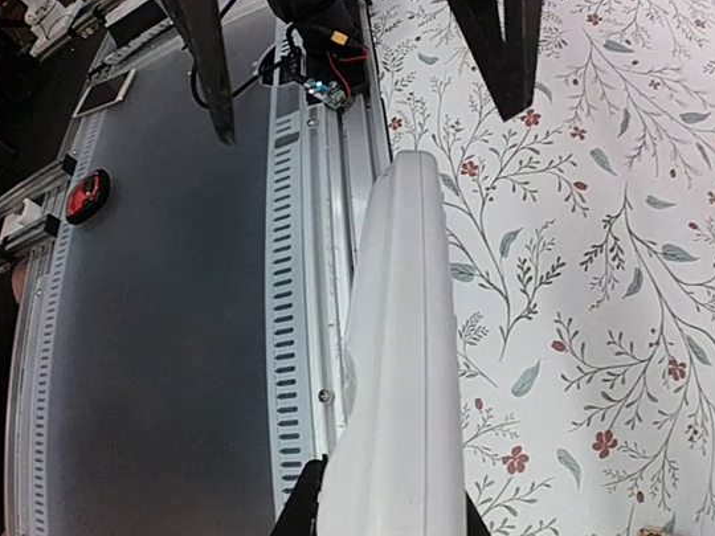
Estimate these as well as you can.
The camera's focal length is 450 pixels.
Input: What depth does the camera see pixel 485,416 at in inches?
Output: 11.7
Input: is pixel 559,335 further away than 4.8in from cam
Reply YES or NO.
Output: YES
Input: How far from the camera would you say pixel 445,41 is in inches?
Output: 17.3
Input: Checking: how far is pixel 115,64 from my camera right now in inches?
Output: 28.1
